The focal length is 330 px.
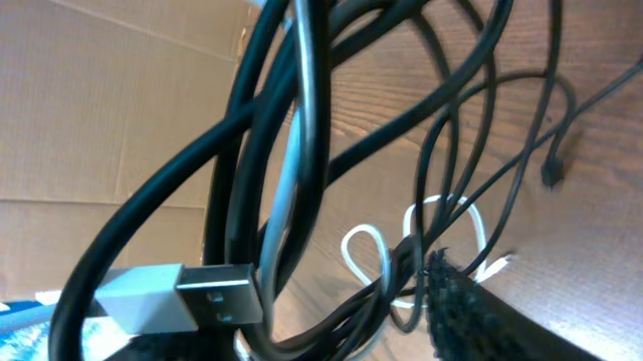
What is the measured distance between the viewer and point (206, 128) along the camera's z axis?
31.84 inches

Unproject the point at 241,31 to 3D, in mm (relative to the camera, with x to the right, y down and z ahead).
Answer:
(-190, -366, 805)

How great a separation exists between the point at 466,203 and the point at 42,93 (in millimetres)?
753

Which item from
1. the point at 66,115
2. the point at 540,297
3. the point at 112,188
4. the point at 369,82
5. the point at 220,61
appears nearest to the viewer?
the point at 540,297

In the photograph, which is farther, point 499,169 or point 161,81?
point 161,81

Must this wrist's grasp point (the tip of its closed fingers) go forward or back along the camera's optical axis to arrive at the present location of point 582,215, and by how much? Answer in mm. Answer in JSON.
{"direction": "forward", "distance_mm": 154}

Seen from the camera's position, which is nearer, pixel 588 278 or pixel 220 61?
pixel 588 278

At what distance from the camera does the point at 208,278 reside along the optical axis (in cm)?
6.3

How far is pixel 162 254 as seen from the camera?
2.665 ft

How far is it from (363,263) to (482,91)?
9.55 inches

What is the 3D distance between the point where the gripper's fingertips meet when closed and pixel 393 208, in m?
0.31

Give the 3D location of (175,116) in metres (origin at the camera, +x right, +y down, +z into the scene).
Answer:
(-0.334, -0.145, 0.759)

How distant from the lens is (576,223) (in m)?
0.25

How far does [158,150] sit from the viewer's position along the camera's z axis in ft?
2.48

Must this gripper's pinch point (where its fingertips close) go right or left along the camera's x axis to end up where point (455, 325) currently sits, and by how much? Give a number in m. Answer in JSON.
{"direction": "right", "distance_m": 0.029}

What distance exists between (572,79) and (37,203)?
86.7 centimetres

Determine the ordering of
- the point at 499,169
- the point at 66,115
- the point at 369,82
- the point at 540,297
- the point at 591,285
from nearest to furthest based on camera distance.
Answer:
the point at 591,285 → the point at 540,297 → the point at 499,169 → the point at 369,82 → the point at 66,115

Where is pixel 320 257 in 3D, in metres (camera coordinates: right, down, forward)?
(0.004, 0.117, 0.486)

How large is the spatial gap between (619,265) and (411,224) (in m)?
0.17

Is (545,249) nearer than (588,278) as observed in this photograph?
No

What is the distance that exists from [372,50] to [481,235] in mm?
280

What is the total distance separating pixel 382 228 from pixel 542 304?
17.8 centimetres

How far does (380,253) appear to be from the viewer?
392 mm

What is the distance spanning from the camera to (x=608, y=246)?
236mm

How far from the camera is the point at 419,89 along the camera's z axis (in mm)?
380

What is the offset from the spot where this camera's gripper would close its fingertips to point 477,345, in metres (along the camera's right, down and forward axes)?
(0.030, -0.004, -0.035)

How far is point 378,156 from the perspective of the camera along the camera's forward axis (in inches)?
16.46
